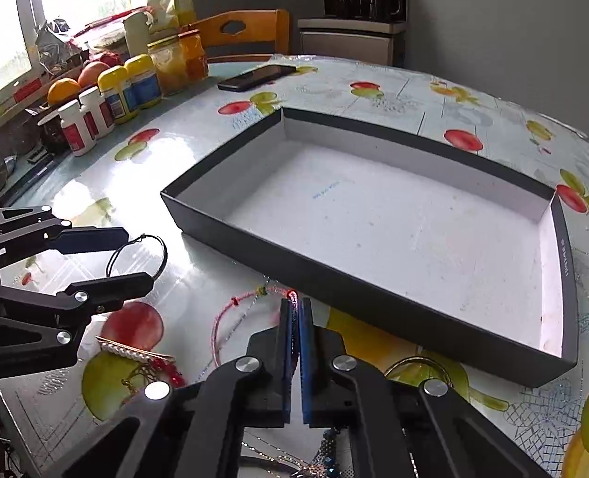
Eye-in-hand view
What depth does the camera see the spot at pixel (166, 302) at?
[A] 182 mm
[B] 314 mm
[A]

Which is farther away in this picture, the spot at pixel (380, 209) or the spot at pixel (500, 286)?
[A] the spot at pixel (500, 286)
[B] the spot at pixel (380, 209)
[B]

Let me know the depth of the spot at pixel (507, 143).
[A] 305 mm
[B] 514 mm
[A]

What depth does the camera see the spot at pixel (371, 198) at?
[A] 233 mm
[B] 471 mm
[A]

Range to the spot at pixel (350, 314)?
[A] 165 mm
[B] 251 mm
[A]

Please give distance of the spot at pixel (337, 200) from the spot at pixel (350, 314).
[A] 103 mm
[B] 48 mm
[A]

